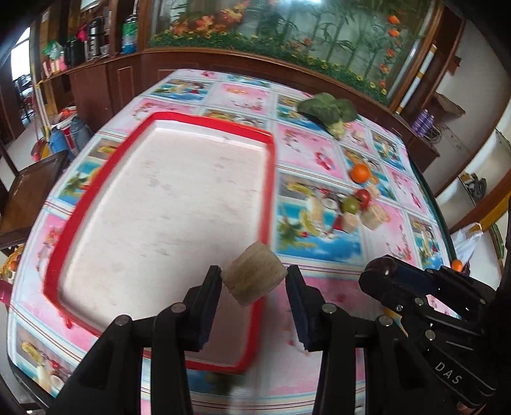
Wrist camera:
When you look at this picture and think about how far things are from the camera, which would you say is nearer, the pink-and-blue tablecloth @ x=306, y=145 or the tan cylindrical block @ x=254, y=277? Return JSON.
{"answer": "tan cylindrical block"}

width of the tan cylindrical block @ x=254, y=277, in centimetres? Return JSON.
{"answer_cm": 3.3}

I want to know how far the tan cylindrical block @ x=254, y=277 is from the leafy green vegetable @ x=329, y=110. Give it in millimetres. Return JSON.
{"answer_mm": 402}

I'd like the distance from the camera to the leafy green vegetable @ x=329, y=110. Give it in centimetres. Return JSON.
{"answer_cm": 35.4}

